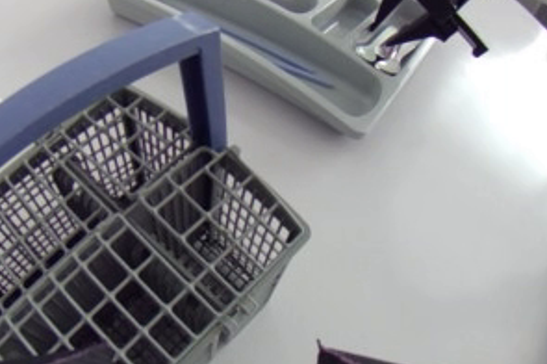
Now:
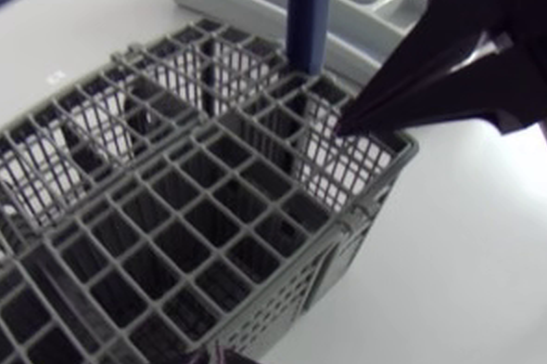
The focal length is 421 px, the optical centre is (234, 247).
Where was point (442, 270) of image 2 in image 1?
[352, 303]
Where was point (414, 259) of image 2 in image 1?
[324, 293]
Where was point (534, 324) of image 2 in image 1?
[444, 352]
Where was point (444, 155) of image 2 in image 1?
[369, 178]
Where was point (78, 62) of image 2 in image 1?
[18, 87]
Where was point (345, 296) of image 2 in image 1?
[255, 332]
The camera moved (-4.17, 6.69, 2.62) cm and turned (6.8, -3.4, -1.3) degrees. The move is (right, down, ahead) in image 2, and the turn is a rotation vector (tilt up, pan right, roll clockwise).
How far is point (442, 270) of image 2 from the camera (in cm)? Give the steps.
Same point in image 1: (352, 303)
Lens distortion: too large to triangulate
Estimated depth ≈ 28.1 cm
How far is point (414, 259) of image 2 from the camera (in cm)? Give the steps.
Same point in image 1: (324, 293)
Lens distortion: too large to triangulate
Estimated depth ≈ 28.4 cm
